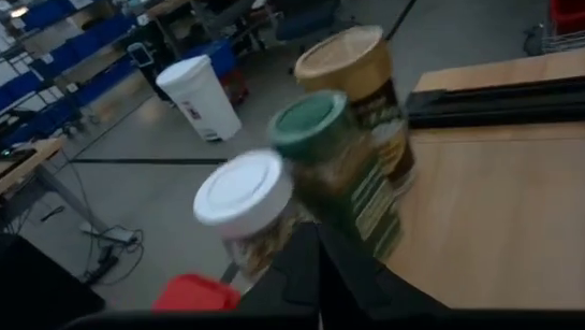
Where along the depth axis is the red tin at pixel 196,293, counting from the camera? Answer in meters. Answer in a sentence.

It's about 0.15m away.

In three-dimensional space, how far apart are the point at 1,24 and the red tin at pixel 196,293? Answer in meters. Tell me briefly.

Looks like 5.72m.

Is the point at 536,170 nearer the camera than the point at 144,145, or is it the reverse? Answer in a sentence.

The nearer one is the point at 536,170.

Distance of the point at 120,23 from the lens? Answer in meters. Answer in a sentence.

It's roughly 4.98m from the lens.

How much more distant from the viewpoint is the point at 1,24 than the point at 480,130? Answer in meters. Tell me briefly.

Roughly 3.79m.

